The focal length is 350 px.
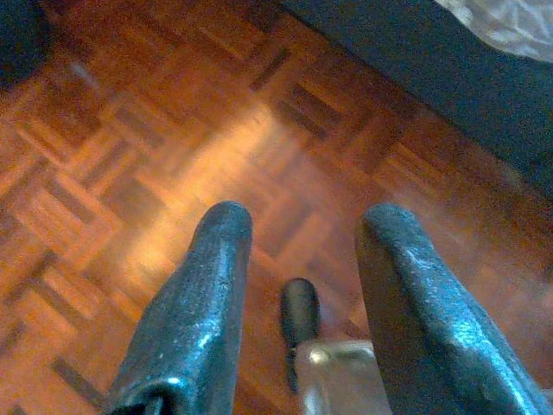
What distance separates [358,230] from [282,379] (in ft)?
2.08

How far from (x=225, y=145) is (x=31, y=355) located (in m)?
0.55

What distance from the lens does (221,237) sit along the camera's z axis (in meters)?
0.08

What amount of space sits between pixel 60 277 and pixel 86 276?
2.05 inches

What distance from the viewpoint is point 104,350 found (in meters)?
0.65

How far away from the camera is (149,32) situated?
0.83m

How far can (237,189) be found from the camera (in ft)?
2.38

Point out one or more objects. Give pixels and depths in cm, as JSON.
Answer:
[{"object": "parquet floor", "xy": [174, 130], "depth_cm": 75.5}]

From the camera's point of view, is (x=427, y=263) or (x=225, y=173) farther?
(x=225, y=173)

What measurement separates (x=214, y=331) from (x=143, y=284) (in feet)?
2.23

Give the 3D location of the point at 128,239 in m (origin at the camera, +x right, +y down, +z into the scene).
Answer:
(-0.292, 0.063, 0.698)

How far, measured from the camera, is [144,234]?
0.70m

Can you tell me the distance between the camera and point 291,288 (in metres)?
0.67

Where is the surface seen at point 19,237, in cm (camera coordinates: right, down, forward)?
(-50.9, 6.0, 69.5)

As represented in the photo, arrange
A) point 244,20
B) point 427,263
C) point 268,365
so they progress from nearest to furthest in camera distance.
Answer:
point 427,263, point 268,365, point 244,20

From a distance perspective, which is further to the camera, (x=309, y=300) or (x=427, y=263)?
(x=309, y=300)

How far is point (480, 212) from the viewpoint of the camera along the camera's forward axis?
733 millimetres

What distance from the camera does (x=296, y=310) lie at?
649mm
